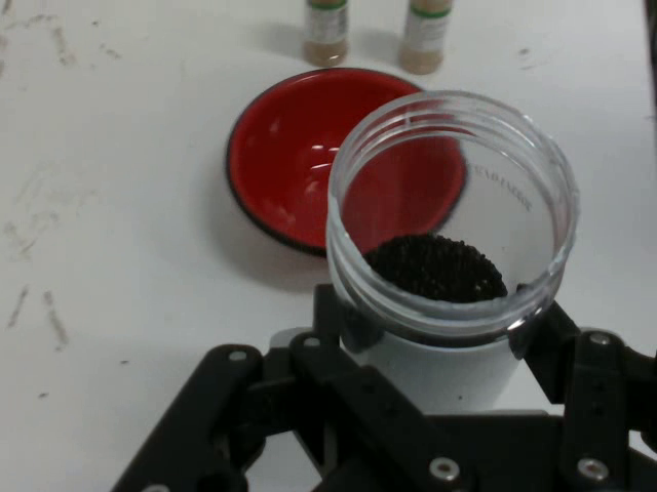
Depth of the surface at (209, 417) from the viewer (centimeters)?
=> 11.7 cm
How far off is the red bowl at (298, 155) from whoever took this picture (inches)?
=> 17.5 in
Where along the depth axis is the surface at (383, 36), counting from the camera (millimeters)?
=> 535 mm
